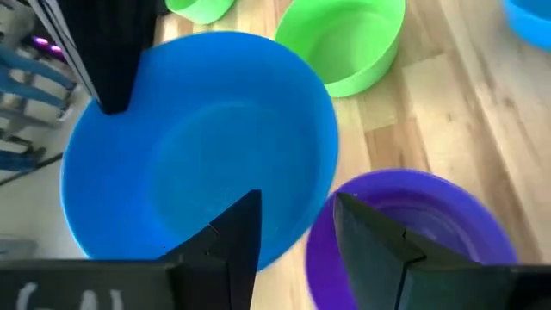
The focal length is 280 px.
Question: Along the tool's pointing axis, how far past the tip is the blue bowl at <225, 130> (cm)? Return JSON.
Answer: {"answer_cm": 5.5}

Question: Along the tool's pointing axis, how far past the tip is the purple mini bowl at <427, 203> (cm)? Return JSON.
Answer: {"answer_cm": 8.2}

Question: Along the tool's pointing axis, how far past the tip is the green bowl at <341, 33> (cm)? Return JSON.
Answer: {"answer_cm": 21.8}

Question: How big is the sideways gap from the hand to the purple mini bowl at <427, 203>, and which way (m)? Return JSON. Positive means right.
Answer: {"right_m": 0.098}

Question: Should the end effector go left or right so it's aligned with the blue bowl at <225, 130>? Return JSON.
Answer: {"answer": "left"}

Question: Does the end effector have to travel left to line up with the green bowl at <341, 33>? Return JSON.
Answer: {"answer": false}

